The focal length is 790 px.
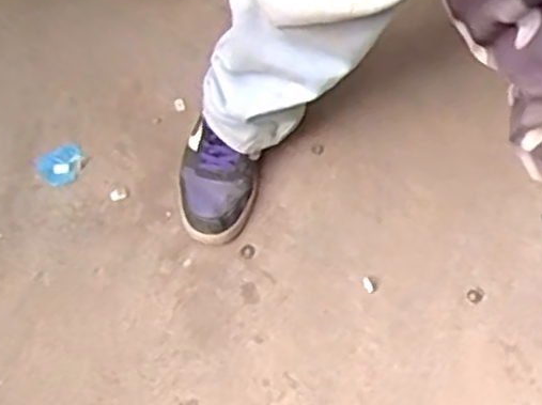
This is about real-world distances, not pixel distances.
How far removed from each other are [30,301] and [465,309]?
567 millimetres

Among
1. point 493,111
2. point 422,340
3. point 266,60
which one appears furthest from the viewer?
point 493,111

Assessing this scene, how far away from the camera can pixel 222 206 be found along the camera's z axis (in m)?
1.040

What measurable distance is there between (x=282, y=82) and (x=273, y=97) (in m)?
0.025

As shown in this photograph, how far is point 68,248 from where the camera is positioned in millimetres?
1092

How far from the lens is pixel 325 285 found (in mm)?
1041

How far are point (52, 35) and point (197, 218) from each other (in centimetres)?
43.0

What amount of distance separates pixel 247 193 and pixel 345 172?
147 mm

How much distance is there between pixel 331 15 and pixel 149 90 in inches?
18.98

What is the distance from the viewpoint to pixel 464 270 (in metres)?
1.040

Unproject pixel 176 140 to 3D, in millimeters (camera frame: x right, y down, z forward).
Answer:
(-138, -91, 1172)

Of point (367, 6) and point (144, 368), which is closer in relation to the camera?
point (367, 6)

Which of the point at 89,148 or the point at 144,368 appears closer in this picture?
the point at 144,368

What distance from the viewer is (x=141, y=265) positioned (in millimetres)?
1075

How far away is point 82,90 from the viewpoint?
1.205 metres

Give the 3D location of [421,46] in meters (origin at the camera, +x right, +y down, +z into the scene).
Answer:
(0.219, -0.227, 1.146)

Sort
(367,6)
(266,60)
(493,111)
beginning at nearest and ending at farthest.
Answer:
(367,6) → (266,60) → (493,111)

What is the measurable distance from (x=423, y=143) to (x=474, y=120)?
0.255 ft

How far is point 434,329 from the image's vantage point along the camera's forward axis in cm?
100.8

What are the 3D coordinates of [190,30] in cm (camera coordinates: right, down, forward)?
(-12.4, -26.7, 124.2)

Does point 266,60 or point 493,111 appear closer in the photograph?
point 266,60

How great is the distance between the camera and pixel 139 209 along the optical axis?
110.9 cm

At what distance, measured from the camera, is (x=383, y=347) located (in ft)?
3.287
